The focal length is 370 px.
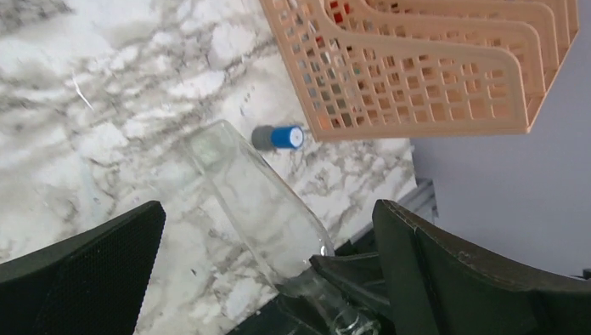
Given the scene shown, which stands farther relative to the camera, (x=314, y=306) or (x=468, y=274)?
(x=314, y=306)

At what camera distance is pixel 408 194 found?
755mm

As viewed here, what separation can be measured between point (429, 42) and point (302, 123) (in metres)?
0.213

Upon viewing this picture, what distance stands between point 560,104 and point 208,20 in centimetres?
57.5

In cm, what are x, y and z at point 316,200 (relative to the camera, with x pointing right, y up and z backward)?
(3.1, -4.9, -55.3)

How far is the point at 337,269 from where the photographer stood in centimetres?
23.7

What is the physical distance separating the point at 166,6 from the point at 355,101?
24.5 centimetres

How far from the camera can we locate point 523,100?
1.128 feet

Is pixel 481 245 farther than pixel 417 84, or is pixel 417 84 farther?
pixel 481 245

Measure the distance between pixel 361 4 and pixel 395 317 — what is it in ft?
1.425

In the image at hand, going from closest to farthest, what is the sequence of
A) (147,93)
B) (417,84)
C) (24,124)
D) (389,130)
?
(24,124), (147,93), (417,84), (389,130)

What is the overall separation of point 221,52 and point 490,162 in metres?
0.559

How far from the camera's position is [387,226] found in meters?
0.135

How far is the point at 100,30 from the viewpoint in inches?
13.11

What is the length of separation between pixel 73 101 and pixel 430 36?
1.255ft

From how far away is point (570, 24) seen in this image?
548 millimetres

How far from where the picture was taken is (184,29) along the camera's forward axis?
394mm

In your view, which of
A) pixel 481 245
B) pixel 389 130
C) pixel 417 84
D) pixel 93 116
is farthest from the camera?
pixel 481 245

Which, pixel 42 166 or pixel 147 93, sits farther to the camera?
pixel 147 93

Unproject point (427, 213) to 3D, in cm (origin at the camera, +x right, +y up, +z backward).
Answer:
(28.7, -10.0, -80.6)

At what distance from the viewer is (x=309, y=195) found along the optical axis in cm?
54.2

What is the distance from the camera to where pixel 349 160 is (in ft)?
1.998

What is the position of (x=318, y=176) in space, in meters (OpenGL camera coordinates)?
(0.033, -0.013, -0.554)
